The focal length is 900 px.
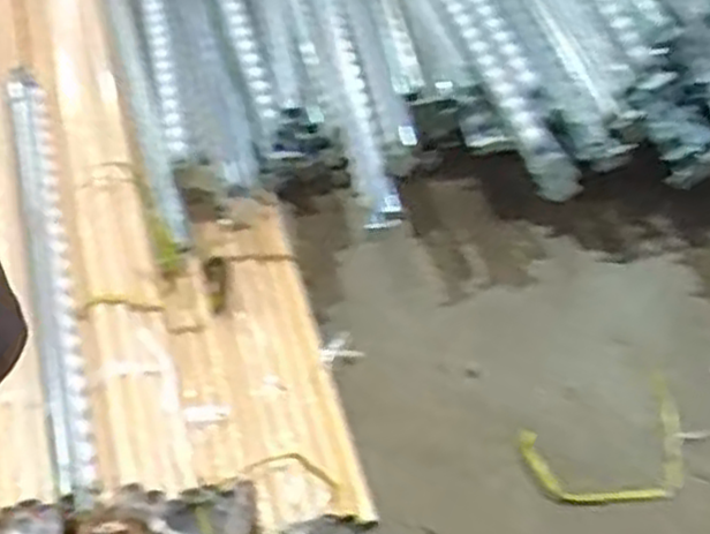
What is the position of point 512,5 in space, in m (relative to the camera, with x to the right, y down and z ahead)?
(0.322, -0.537, 1.874)

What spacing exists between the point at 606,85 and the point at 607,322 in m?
0.42

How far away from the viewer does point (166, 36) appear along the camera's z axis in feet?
5.92

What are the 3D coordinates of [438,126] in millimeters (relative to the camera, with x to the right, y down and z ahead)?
(156, -264, 1707)

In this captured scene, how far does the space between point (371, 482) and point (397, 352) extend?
276 millimetres

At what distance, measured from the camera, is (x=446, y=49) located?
170.1 centimetres

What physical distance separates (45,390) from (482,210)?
0.88m

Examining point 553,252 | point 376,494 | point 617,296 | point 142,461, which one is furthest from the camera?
point 553,252

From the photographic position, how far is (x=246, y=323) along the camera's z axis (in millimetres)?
1501

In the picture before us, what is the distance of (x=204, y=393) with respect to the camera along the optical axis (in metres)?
1.40

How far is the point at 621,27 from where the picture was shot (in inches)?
66.49

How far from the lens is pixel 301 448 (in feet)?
4.62

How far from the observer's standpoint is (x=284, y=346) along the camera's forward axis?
147.8cm

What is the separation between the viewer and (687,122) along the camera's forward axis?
5.169 feet

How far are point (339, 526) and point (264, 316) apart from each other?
0.37 m

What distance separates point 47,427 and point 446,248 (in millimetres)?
784

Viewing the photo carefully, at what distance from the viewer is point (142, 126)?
1.66 m

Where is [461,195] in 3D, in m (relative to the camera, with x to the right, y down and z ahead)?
(0.205, -0.138, 1.764)

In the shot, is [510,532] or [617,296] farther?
[617,296]

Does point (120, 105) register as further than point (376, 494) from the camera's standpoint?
Yes

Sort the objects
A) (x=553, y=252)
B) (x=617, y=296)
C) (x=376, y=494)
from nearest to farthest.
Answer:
1. (x=376, y=494)
2. (x=617, y=296)
3. (x=553, y=252)

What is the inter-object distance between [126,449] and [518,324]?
0.73 meters

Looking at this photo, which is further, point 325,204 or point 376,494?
point 325,204
